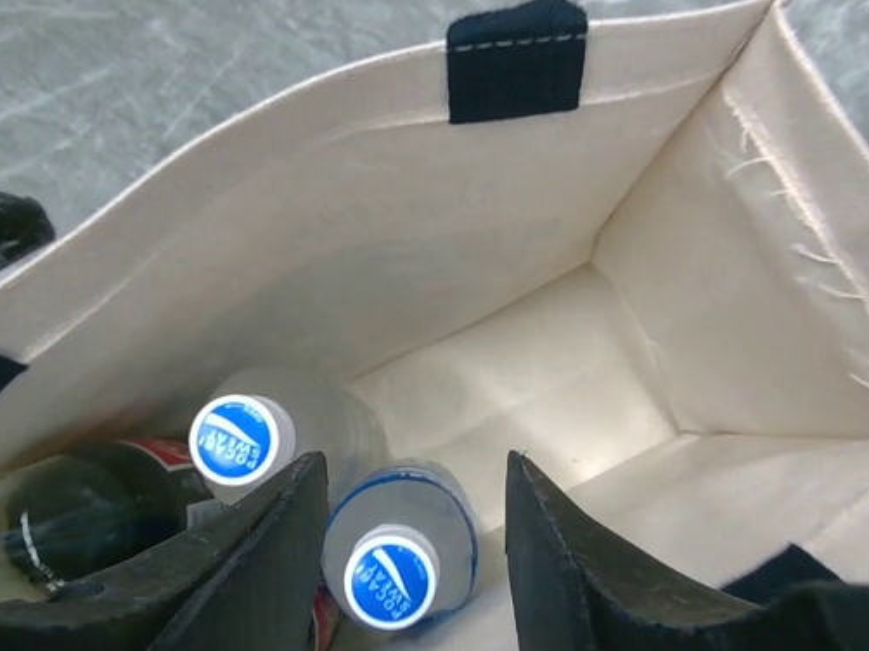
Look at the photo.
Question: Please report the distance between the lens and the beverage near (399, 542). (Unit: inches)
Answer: Somewhere near 8.5 in.

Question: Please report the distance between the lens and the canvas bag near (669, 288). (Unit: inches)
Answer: Somewhere near 12.8 in.

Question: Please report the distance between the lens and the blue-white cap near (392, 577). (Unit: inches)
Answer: Somewhere near 8.4 in.

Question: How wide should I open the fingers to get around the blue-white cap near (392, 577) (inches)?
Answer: I'd say 1.1 in.

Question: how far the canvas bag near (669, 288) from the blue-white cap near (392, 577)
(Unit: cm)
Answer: approx 19.8 cm

